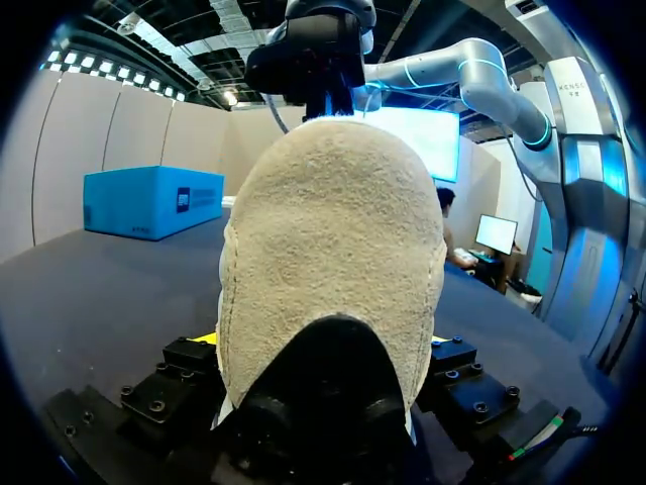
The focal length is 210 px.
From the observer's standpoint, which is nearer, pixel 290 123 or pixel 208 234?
pixel 208 234

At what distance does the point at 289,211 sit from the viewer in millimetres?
58

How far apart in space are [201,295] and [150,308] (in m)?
0.057

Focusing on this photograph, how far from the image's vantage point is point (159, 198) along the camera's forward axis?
0.304 meters

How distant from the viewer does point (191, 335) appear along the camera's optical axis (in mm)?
128

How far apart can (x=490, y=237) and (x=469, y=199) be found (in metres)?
0.515

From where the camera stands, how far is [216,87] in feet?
11.591

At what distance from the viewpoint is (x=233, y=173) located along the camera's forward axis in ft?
7.740

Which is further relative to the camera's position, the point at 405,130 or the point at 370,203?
the point at 405,130

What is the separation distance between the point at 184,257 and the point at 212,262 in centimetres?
5.2

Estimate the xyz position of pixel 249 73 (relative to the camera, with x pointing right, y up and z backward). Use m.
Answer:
(-0.064, 0.156, -0.136)

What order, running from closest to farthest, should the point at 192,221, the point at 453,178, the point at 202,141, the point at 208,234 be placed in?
the point at 208,234 < the point at 192,221 < the point at 453,178 < the point at 202,141

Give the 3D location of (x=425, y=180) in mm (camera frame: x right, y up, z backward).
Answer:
(34, 22, -62)

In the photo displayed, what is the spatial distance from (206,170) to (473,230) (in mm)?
3372

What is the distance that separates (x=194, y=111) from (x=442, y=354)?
2.832 meters

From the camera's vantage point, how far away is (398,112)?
5.242ft

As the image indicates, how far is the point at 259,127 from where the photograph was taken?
2.216 meters

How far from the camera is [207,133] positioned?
2057mm

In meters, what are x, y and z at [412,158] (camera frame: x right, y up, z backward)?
(0.030, 0.029, -0.061)

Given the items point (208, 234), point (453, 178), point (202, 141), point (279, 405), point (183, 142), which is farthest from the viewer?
point (202, 141)

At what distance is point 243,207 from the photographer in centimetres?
6.1

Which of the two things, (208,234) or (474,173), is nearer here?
(208,234)

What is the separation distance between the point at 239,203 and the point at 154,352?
0.418ft
